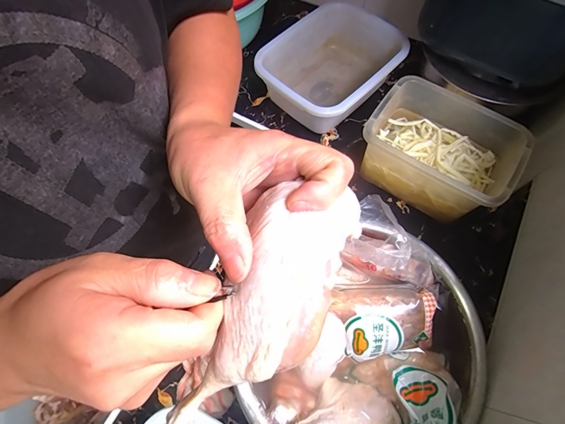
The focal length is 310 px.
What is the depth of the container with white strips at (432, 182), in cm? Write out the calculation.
Opposite edges: (369, 117), (514, 189)
Actual size ~ 30.0 cm
Size in the image = sqrt((514 - 369)**2 + (189 - 117)**2) = 162 px
Distance from the camera = focal length * actual size / size in the image = 310 * 30.0 / 162 = 57.4 cm
